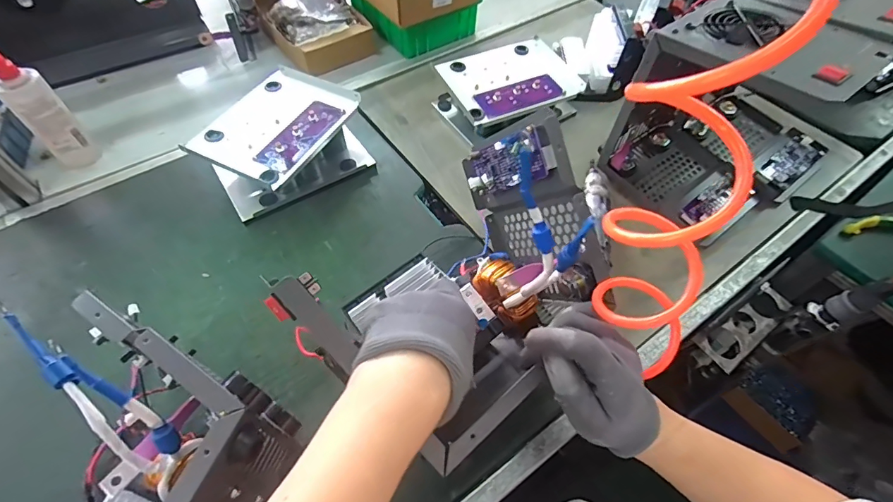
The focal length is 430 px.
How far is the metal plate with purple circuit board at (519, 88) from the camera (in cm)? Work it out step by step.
Edges: (458, 105), (570, 67)
Actual size ≈ 18.5 cm
Size in the image = sqrt((570 - 458)^2 + (105 - 67)^2) = 118 px
Depth = focal length * actual size / size in the image = 430 * 18.5 / 118 = 67.4 cm
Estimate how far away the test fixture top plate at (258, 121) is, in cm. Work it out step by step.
Edges: (180, 147), (359, 95)
Actual size ≈ 25.2 cm
Size in the image = sqrt((359 - 180)^2 + (147 - 95)^2) = 186 px
Depth = focal length * actual size / size in the image = 430 * 25.2 / 186 = 58.3 cm
